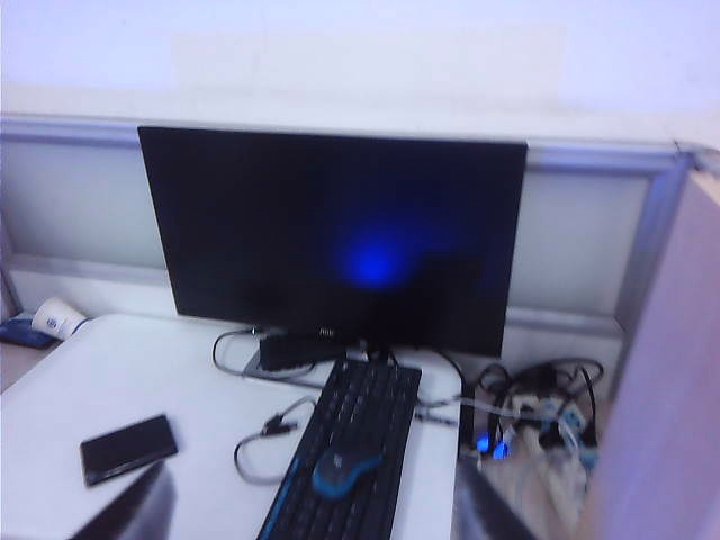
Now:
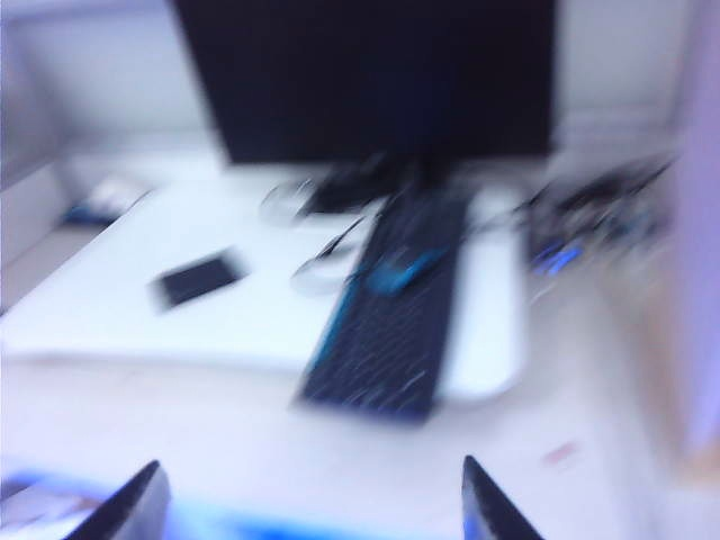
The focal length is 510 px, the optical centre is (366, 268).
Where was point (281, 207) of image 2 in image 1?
[228, 359]
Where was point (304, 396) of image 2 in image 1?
out of view
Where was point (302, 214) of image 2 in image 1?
[248, 371]
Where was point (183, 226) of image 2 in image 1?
[123, 372]
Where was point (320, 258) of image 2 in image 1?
[261, 436]
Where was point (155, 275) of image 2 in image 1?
[86, 436]
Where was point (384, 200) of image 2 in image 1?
[332, 365]
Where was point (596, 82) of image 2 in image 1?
[537, 284]
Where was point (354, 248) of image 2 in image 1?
[298, 426]
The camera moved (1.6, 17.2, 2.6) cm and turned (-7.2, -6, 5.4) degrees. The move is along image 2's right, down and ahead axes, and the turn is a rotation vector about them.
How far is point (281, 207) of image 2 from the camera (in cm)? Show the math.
In image 1: (228, 359)
Lens distortion: small
Corrected for the turn = (228, 359) rotated by (7.2, 6, -5.4) degrees = (291, 302)
Disparity in y = 302 - 207 = 95 px
Pixels from centre = 302 - 268 = 34 px
Depth = (focal length × move down - pixels from centre × move ahead) / disparity = (510 × 17.2 - 34 × 2.6) / 95 = (8772 - 88.4) / 95 = 8683.6 / 95 = 91.4 cm
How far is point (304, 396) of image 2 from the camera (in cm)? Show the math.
In image 1: out of view, so can't triangulate
Depth by eye ≈ 52.6 cm
